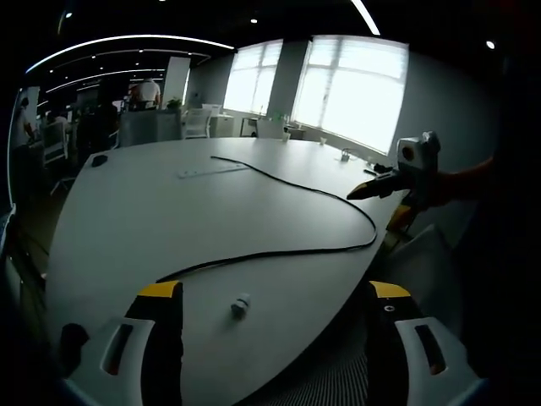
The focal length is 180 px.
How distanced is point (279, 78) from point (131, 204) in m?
3.801

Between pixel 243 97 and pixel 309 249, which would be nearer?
pixel 309 249

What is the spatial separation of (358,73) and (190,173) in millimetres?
2885

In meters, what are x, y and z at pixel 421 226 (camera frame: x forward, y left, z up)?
(1.839, -2.042, -0.292)

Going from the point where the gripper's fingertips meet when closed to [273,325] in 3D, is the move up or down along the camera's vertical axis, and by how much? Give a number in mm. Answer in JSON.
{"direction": "down", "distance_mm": 112}

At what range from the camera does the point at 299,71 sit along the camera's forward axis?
106.03 inches

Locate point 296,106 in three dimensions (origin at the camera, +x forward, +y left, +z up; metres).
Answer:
(2.979, -0.426, 1.855)

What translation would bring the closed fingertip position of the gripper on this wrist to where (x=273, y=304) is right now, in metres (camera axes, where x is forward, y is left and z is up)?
(0.129, 0.004, -0.095)

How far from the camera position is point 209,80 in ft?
15.662

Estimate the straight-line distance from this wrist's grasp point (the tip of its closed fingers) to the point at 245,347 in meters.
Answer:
0.144

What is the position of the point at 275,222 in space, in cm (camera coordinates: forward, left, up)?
(44.1, -0.4, -4.2)

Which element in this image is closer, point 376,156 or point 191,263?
point 191,263

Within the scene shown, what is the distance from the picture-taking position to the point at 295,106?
9.780 ft

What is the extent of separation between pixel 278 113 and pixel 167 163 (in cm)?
320.1

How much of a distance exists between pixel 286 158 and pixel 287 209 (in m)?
0.585

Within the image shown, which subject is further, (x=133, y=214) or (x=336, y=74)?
(x=336, y=74)

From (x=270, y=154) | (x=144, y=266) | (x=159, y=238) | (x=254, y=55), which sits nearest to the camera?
(x=144, y=266)

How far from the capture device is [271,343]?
0.611 feet

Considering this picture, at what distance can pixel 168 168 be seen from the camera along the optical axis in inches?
23.39

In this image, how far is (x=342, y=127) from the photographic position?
2.487 m

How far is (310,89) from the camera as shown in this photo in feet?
8.829

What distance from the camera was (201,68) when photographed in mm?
4972

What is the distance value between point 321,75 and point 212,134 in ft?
8.172

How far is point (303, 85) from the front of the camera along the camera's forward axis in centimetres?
277.5

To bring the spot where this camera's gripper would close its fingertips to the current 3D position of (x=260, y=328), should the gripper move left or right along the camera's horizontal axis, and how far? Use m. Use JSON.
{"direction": "left", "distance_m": 0.021}

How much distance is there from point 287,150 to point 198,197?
2.975 feet

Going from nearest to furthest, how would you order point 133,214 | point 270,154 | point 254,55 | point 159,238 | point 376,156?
point 159,238 < point 133,214 < point 270,154 < point 376,156 < point 254,55
